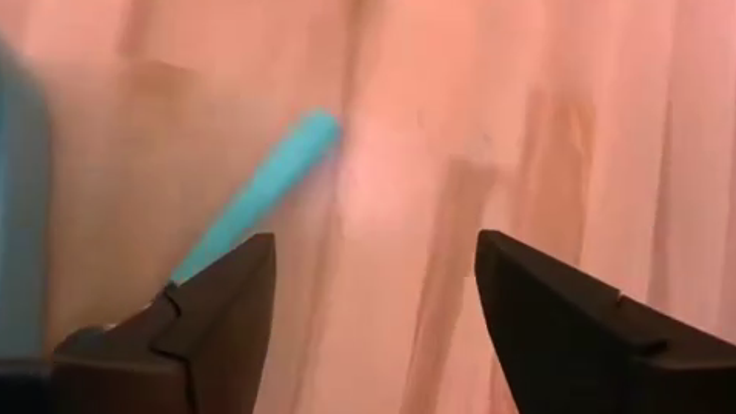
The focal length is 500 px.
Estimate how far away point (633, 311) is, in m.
0.069
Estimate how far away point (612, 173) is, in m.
0.285
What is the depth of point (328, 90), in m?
0.264
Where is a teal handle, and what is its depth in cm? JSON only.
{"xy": [308, 142], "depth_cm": 25.0}
